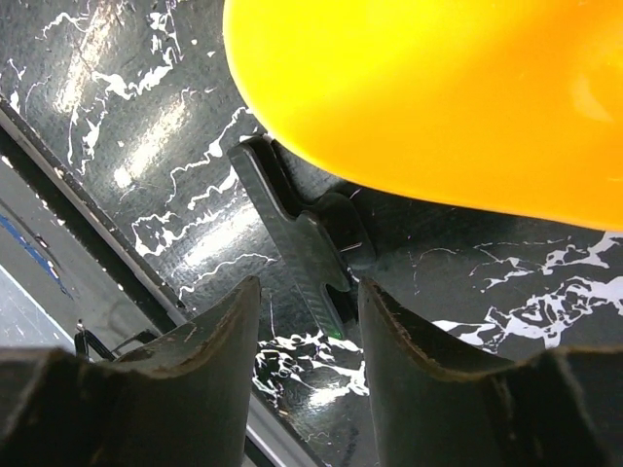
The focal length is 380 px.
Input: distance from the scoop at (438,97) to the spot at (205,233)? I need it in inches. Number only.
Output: 5.5
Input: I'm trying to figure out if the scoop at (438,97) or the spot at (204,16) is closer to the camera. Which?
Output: scoop at (438,97)
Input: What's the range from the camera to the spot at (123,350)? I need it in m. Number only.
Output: 0.287
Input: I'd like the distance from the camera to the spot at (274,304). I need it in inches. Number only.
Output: 8.1
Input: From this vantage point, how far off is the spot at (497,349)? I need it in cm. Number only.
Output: 16.0
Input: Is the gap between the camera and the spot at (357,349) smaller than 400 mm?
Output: Yes
